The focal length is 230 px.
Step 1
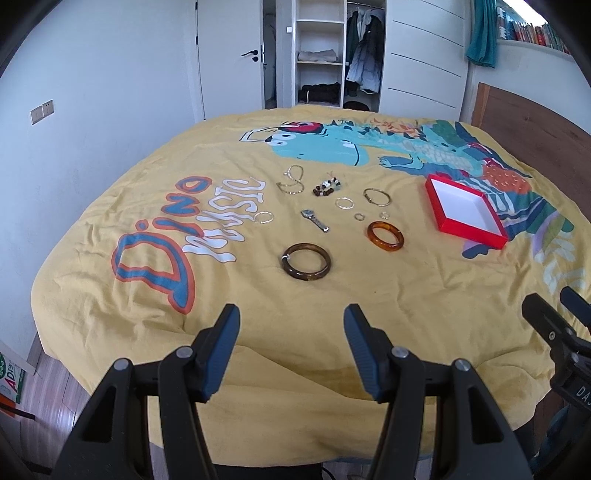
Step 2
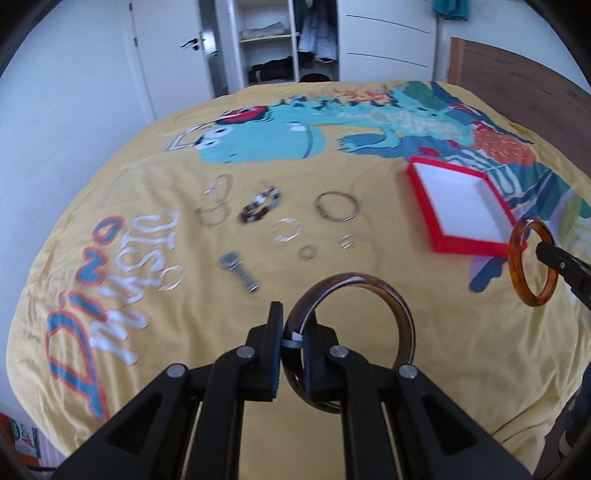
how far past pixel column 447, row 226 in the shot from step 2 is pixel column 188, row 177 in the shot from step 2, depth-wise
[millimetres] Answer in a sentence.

Relative to pixel column 447, row 226 in the shot from step 2, pixel column 188, row 177 in the shot from step 2 is further back by 131 mm.

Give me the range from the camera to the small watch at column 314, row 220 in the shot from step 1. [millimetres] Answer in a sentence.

Looking through the camera, the small watch at column 314, row 220 in the shot from step 1 is about 438 mm away.

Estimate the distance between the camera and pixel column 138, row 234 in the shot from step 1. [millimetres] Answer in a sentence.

The scene depth at pixel column 138, row 234 in the shot from step 1 is 398 mm.

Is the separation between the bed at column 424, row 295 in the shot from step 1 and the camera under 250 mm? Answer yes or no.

no

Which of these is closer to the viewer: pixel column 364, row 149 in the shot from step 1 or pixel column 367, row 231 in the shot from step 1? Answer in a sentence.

In the comparison between pixel column 364, row 149 in the shot from step 1 and pixel column 367, row 231 in the shot from step 1, the closer to the camera is pixel column 367, row 231 in the shot from step 1.

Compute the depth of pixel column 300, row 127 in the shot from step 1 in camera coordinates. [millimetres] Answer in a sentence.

Judging by eye, pixel column 300, row 127 in the shot from step 1 is 867 mm from the camera.

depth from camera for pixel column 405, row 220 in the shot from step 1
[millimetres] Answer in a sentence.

The camera is separated from pixel column 405, row 220 in the shot from step 1 by 445 mm.

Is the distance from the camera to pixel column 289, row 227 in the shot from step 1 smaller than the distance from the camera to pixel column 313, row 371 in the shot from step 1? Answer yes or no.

no

